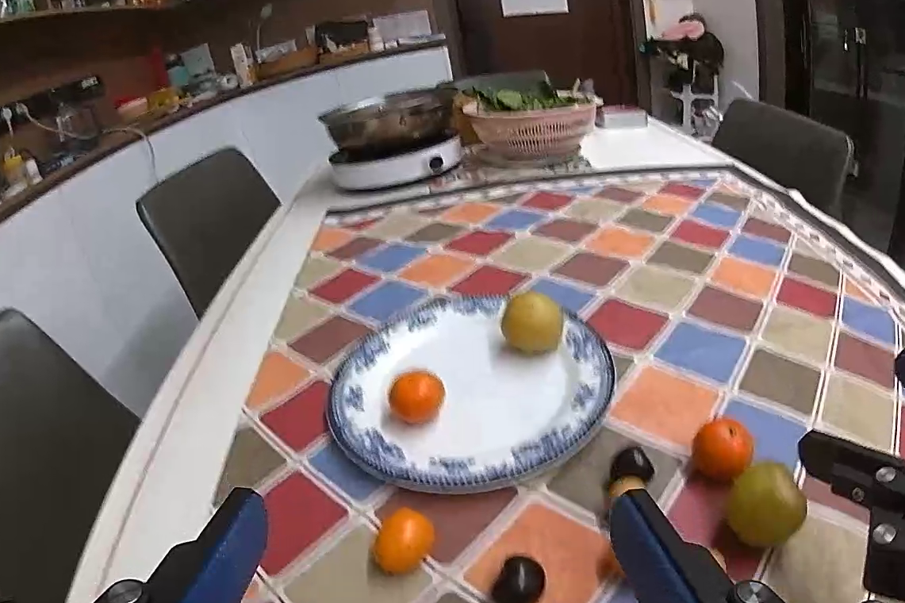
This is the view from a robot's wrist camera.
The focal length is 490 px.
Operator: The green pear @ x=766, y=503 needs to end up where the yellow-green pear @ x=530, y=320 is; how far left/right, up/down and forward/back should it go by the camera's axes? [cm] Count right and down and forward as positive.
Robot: [-10.0, -10.4, 16.1]
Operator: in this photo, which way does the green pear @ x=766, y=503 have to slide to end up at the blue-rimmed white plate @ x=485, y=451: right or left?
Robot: left
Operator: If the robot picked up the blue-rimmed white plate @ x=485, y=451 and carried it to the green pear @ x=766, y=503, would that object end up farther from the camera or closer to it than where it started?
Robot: closer
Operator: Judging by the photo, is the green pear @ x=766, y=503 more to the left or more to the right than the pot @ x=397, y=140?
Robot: right
